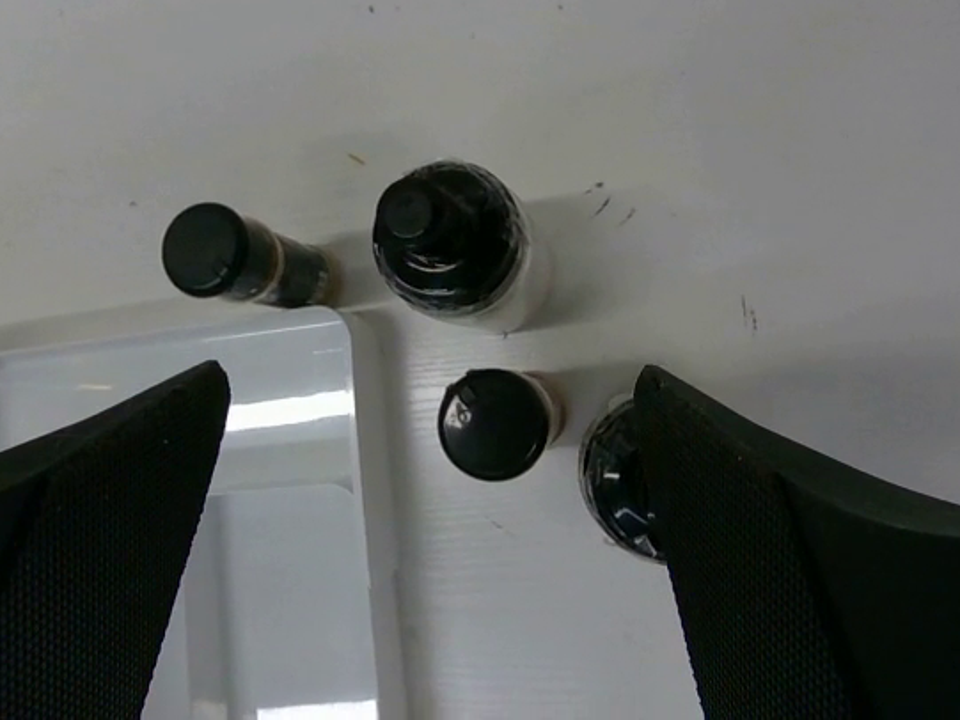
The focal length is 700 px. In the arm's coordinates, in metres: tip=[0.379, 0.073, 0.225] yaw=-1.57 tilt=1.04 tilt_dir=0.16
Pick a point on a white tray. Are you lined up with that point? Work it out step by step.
White tray: at (284, 618)
Where the gripper would land if lowered straight down: (520, 384)
Gap right in the picture ≈ -0.145 m
Gap up in the picture ≈ -0.123 m
Picture right, in the arm's axes = (cos(yaw), sin(yaw)) = (cos(-1.57), sin(-1.57)) = (0.001, -1.000)
Picture up, in the arm's axes = (-sin(yaw), cos(yaw)) = (1.000, 0.001)
Move = gap right * picture right + gap up * picture up = -0.145 * (0.001, -1.000) + (-0.123) * (1.000, 0.001) = (-0.123, 0.145) m
Goal = tip + move = (0.379, 0.073) + (-0.123, 0.145) = (0.256, 0.218) m
Length of the move = sqrt((-0.123)^2 + 0.145^2) = 0.190 m
Lined up (within 0.02 m)? 0.190 >= 0.02, so no
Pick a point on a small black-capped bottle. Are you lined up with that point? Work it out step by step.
Small black-capped bottle: at (220, 254)
Where the gripper would land if lowered straight down: (520, 384)
Gap right in the picture ≈ -0.125 m
Gap up in the picture ≈ 0.053 m
Picture right, in the arm's axes = (cos(yaw), sin(yaw)) = (cos(-1.57), sin(-1.57)) = (0.001, -1.000)
Picture up, in the arm's axes = (-sin(yaw), cos(yaw)) = (1.000, 0.001)
Move = gap right * picture right + gap up * picture up = -0.125 * (0.001, -1.000) + 0.053 * (1.000, 0.001) = (0.053, 0.125) m
Goal = tip + move = (0.379, 0.073) + (0.053, 0.125) = (0.432, 0.198) m
Length of the move = sqrt(0.053^2 + 0.125^2) = 0.136 m
Lined up (within 0.02 m)? 0.136 >= 0.02, so no
